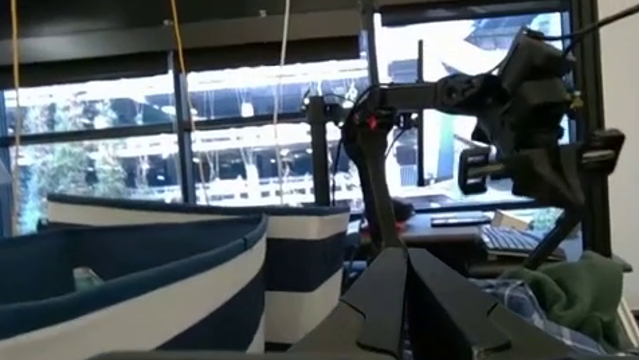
Q1. What's the depth of the point at (211, 165) in this frame?
Options: 5.82 m | 1.62 m | 0.85 m | 3.07 m
A1. 3.07 m

Q2. What's the depth of the point at (179, 22) in this frame?
Options: 1.10 m | 0.69 m | 1.75 m | 2.80 m
A2. 2.80 m

Q3. What's the depth of the point at (599, 70) in this frame?
Options: 0.23 m | 0.14 m | 0.68 m | 0.40 m
A3. 0.68 m

